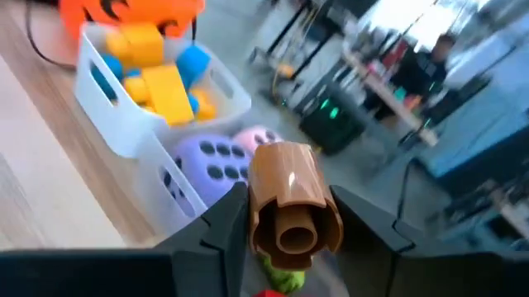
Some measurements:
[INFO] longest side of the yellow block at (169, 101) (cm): 6.5
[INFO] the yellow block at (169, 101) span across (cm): 4.0
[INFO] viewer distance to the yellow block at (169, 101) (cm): 28.9
